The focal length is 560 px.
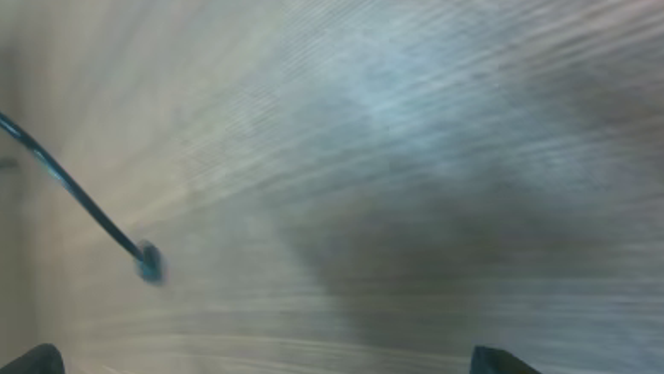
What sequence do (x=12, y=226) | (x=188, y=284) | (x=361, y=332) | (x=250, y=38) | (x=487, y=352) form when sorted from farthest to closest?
1. (x=12, y=226)
2. (x=188, y=284)
3. (x=250, y=38)
4. (x=361, y=332)
5. (x=487, y=352)

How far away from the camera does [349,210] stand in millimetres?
231

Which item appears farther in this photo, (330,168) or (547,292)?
(330,168)

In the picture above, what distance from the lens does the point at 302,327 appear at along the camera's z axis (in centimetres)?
26.1

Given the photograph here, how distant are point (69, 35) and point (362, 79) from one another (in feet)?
1.539

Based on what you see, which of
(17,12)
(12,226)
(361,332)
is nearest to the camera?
(361,332)

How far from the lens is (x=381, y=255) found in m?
0.218

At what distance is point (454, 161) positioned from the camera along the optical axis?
18.8cm

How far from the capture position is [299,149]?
25.5 centimetres

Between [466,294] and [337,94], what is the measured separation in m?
0.096

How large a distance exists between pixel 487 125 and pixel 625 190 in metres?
0.044

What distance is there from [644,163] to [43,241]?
739mm

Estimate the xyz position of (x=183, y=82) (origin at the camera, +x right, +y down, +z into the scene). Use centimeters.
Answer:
(-9.5, -6.7, 34.6)

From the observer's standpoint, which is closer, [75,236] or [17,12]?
[75,236]

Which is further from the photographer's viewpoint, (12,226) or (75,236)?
(12,226)

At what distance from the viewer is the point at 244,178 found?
0.293 m

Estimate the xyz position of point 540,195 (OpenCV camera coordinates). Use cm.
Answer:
(6.0, 0.2, 16.7)

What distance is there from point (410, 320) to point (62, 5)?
1.809ft

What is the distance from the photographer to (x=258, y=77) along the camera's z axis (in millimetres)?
279

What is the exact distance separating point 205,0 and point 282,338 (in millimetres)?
196

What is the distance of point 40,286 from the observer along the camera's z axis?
750mm

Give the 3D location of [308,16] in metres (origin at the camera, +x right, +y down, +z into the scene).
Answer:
(-0.011, -0.076, 0.245)

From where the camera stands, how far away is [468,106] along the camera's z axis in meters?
0.183
